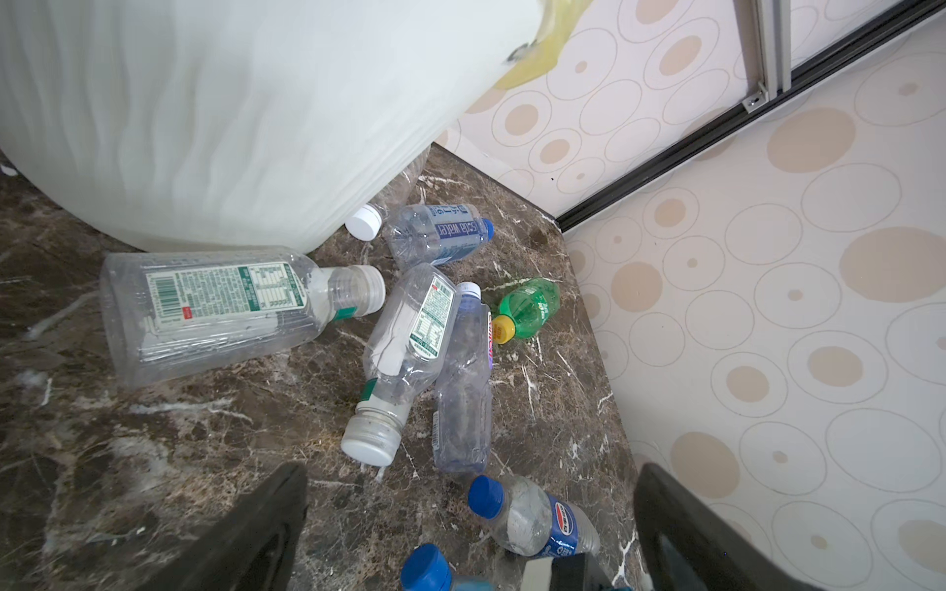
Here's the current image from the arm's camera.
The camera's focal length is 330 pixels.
Q: Would the blue cap near (425, 571) take up more of the picture if it were relocated to the green bottle near (530, 304)'s position?
A) no B) yes
A: A)
Q: If the gripper sweeps from the far right of the camera view to the far left, does it pass the Pocari Sweat bottle near (537, 526) before or after passing its current position?
A) before B) after
A: A)
Q: Suppose both were swapped for identical balls at the same spots. Which ball would appear tinier, the blue cap near (425, 571) or the green bottle near (530, 304)?
A) the green bottle B) the blue cap
A: A)
